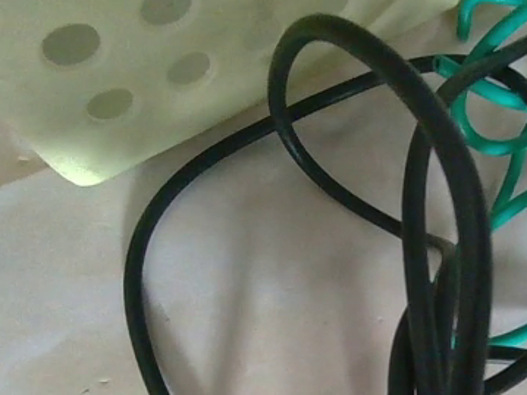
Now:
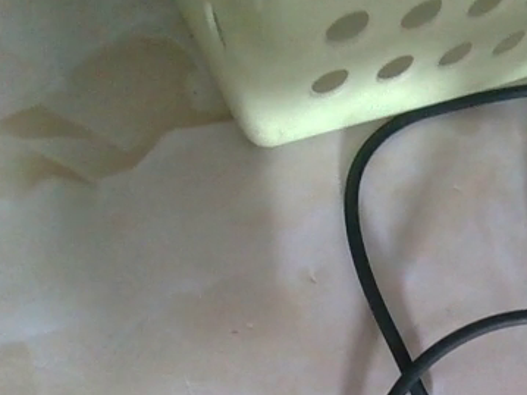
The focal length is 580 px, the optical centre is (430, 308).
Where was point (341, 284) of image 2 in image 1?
[199, 316]
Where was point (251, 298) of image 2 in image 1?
[101, 351]
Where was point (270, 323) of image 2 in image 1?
[124, 374]
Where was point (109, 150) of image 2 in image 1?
out of view
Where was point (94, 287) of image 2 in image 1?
out of view
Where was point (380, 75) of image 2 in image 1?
[176, 82]
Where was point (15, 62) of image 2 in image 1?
out of view
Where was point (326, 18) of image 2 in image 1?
[30, 42]
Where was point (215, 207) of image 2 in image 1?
[54, 260]
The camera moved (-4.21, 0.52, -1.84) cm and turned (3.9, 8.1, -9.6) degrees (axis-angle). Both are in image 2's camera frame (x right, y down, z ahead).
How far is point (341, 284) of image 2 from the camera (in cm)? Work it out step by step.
Same point in image 1: (199, 316)
Lens distortion: small
With the camera's turn undone = (199, 316) rotated by (-3.9, -8.1, 9.6) degrees = (96, 309)
Shift in x = 96 − 341 = -245 px
Pixels from centre = 96 − 430 = -334 px
Depth = (focal length × move right − pixels from centre × move ahead) / shift = (580 × (-4.21) − (-334) × (-1.84)) / (-245) = (-2441.8 − 614.56) / (-245) = -3056.36 / (-245) = 12.5 cm
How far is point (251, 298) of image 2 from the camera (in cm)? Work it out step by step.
Same point in image 1: (101, 351)
Lens distortion: small
With the camera's turn undone = (101, 351) rotated by (-3.9, -8.1, 9.6) degrees = (-26, 328)
Shift in x = -26 − 251 = -277 px
Pixels from centre = -26 − 430 = -456 px
Depth = (focal length × move right − pixels from centre × move ahead) / shift = (580 × (-4.21) − (-456) × (-1.84)) / (-277) = (-2441.8 − 839.04) / (-277) = -3280.84 / (-277) = 11.8 cm
